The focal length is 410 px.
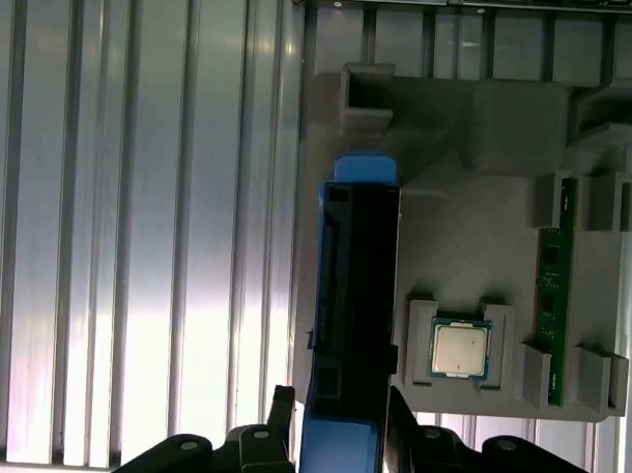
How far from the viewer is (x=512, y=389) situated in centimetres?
26.0

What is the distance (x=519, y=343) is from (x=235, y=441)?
0.22 m

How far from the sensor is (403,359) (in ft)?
0.86

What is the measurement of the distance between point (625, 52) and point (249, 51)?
0.821ft

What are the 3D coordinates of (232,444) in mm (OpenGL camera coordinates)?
(-21, -54, -104)

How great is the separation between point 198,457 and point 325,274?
57mm

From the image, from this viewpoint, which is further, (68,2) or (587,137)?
(68,2)

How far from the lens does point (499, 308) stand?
254mm

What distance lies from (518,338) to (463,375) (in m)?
0.05

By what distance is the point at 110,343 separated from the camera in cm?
27.7

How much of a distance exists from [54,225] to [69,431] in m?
0.14

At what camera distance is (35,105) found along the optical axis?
277 millimetres

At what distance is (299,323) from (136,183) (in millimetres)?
145

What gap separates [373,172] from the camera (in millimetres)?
122

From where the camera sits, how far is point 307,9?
0.899ft

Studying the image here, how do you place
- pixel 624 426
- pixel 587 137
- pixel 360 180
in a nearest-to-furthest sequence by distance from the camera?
pixel 360 180 → pixel 587 137 → pixel 624 426

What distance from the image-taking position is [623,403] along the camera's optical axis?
240mm

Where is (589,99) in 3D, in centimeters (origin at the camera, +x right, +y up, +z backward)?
(16.6, 8.3, -24.6)

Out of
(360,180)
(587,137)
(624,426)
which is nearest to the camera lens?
(360,180)

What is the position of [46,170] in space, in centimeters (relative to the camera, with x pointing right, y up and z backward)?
(-18.4, 4.5, -27.7)

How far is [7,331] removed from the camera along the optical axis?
0.913ft

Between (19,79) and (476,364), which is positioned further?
(19,79)

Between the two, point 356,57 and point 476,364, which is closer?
point 476,364
